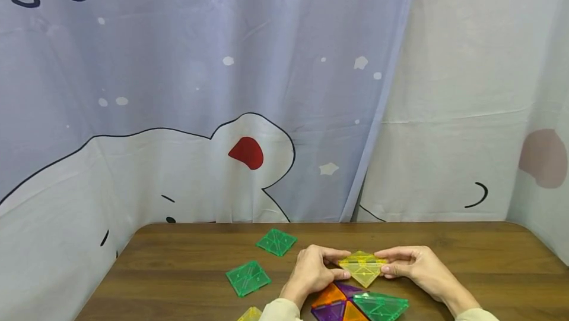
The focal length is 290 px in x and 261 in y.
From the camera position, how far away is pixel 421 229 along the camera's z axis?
0.78 meters

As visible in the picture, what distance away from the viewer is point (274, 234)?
0.76 m

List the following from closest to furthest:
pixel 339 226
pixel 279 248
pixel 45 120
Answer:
pixel 45 120 < pixel 279 248 < pixel 339 226

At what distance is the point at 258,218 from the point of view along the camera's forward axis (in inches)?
31.12

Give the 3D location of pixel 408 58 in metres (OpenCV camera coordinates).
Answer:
(0.241, -0.220, 0.575)

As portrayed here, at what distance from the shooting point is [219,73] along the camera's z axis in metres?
0.59

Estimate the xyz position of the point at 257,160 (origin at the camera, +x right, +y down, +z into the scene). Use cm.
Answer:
(-6.5, 0.1, 69.1)

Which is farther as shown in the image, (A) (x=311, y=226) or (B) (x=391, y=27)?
(A) (x=311, y=226)

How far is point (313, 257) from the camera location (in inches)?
23.21

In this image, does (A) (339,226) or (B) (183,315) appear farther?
(A) (339,226)

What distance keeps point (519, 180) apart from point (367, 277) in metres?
0.48

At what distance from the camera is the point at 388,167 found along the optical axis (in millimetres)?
695

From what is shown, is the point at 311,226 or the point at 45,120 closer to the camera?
the point at 45,120

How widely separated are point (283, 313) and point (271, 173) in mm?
333

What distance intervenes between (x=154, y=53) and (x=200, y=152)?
25.7cm

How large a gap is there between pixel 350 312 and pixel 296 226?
12.06 inches

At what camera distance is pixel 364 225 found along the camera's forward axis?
0.81m

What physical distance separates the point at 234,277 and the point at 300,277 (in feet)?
0.56

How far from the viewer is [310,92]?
59.8 centimetres

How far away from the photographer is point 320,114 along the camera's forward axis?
2.078ft

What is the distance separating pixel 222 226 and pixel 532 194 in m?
0.78

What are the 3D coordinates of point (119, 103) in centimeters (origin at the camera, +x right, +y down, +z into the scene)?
(-34.9, -13.4, 59.8)

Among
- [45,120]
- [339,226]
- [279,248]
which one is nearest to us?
[45,120]
